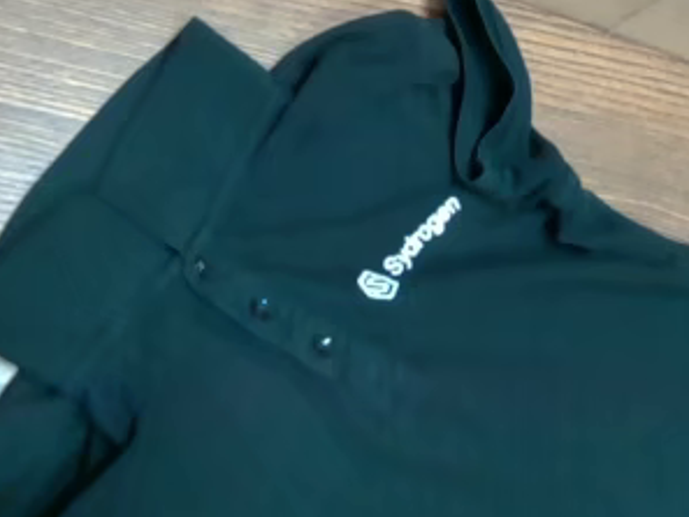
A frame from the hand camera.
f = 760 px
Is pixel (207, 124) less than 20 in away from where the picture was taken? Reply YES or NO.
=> YES
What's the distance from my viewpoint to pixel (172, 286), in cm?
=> approx. 38.5 cm
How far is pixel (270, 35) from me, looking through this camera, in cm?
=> approx. 44.3 cm
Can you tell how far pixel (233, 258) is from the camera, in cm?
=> approx. 39.8 cm
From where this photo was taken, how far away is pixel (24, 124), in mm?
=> approx. 375 mm
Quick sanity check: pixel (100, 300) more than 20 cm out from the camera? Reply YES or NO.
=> YES
